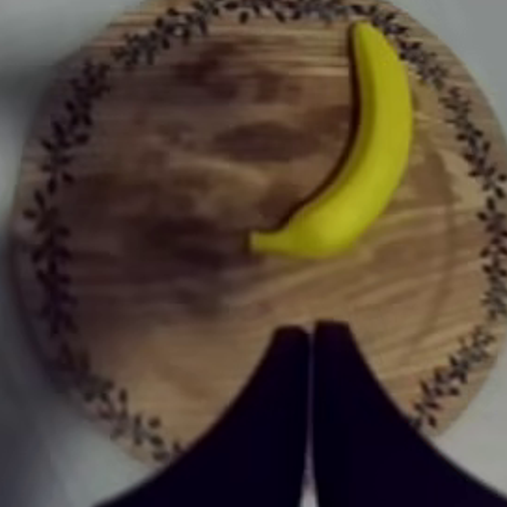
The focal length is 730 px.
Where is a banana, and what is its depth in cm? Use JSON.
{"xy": [347, 172], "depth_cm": 40.6}
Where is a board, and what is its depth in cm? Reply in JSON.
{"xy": [161, 200], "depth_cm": 39.4}
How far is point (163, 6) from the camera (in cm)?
39.9
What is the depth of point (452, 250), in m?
0.44
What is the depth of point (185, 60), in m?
0.40
